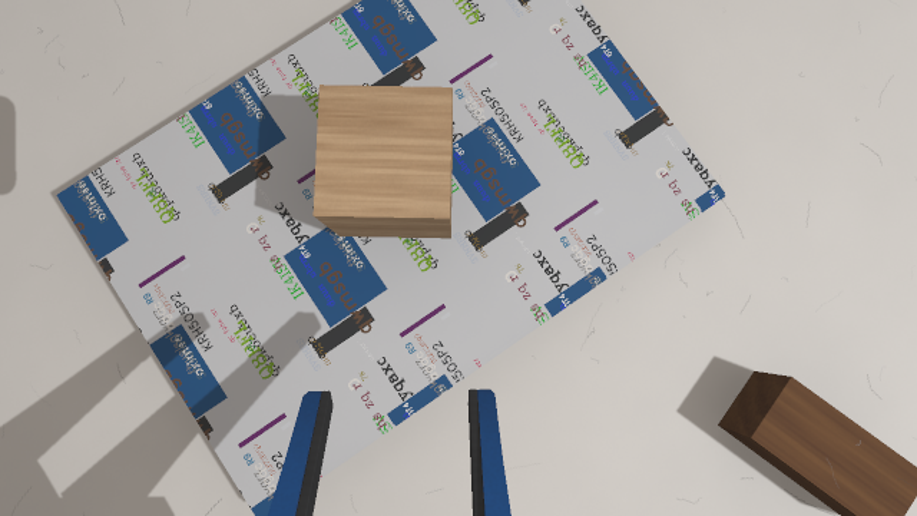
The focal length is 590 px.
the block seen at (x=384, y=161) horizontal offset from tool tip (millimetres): left 7
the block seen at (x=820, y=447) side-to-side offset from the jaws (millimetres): right 127
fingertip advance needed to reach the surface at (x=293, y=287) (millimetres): 72
